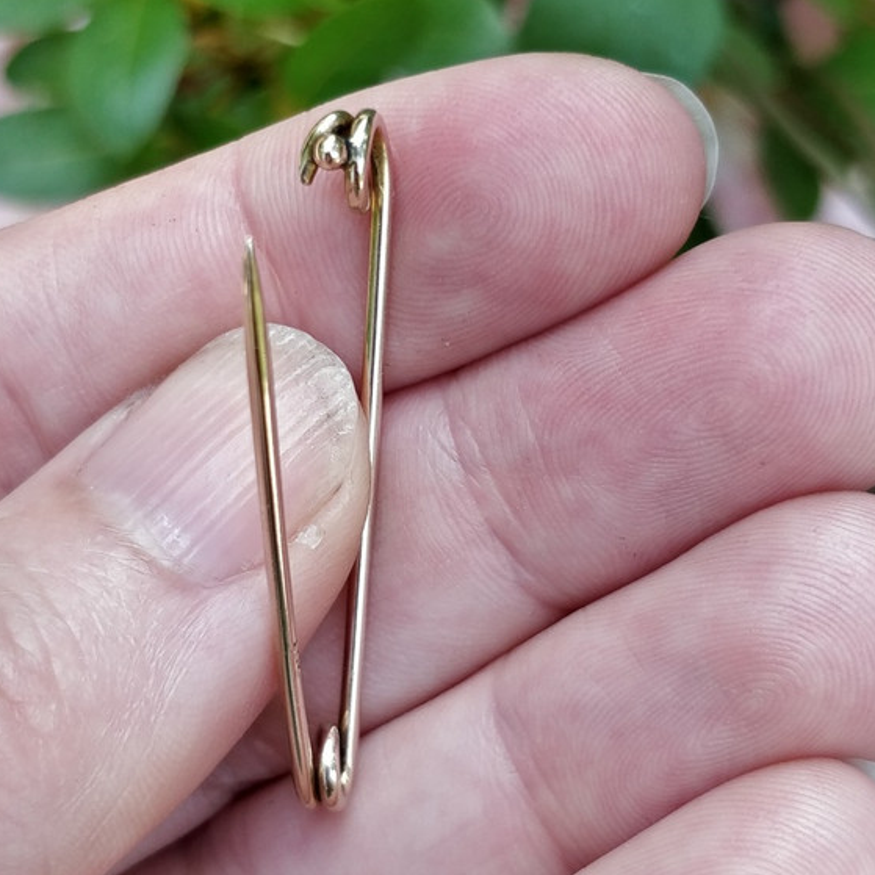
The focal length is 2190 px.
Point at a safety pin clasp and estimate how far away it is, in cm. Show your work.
Position in the image: (376, 201)
Endpoints: (310, 806), (338, 111)
Apparent span = sqrt((338 - 310)^2 + (806 - 111)^2) = 696 px
Actual span: about 4.2 cm
Distance from the camera = focal length * actual span / apparent span = 2190 * 4.2 / 696 = 13.2 cm
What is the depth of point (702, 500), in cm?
13.7
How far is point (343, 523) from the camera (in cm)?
13.4
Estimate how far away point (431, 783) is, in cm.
14.1
